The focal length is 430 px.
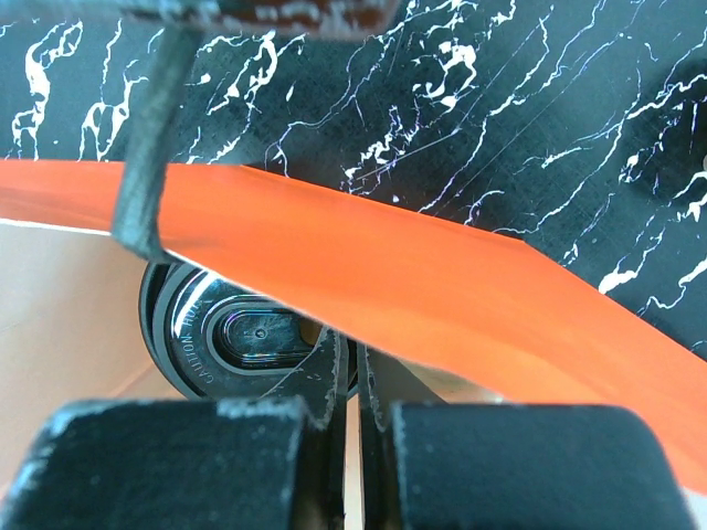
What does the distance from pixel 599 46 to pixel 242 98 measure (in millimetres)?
239

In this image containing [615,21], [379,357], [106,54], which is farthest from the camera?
[106,54]

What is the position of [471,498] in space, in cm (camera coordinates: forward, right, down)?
(3.1, 0.8, 1.6)

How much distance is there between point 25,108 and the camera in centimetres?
30.9

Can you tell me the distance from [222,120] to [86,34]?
10.8 centimetres

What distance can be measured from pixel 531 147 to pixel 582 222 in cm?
6.5

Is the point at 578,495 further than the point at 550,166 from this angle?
No

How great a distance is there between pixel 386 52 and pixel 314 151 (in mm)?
81

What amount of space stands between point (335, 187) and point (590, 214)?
181mm

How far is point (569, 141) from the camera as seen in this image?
292 mm

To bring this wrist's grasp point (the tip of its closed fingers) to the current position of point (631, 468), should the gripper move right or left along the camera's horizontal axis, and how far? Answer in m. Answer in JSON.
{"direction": "right", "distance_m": 0.021}

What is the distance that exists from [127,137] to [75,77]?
52 mm

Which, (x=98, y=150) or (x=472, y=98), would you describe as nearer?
(x=472, y=98)

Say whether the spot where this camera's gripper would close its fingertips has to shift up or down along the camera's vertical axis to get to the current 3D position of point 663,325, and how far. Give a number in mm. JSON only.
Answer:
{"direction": "down", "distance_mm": 22}

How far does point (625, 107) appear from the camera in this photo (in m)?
0.28

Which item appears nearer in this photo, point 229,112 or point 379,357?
point 379,357

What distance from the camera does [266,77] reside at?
0.29m

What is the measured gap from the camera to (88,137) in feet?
1.02

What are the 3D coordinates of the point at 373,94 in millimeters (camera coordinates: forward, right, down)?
(292, 11, -119)

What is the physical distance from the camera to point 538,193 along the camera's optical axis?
30.1 centimetres

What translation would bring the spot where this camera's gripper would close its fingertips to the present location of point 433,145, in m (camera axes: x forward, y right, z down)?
(0.149, 0.054, -0.105)

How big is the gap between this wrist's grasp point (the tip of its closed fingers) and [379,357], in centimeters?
4.5

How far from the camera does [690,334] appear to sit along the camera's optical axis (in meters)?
0.32

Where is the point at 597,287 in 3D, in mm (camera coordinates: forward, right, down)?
(315, 175, 13)

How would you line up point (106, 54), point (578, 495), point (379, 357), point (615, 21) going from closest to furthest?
point (578, 495), point (379, 357), point (615, 21), point (106, 54)

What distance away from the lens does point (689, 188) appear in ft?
0.96

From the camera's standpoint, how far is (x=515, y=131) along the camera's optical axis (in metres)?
0.29
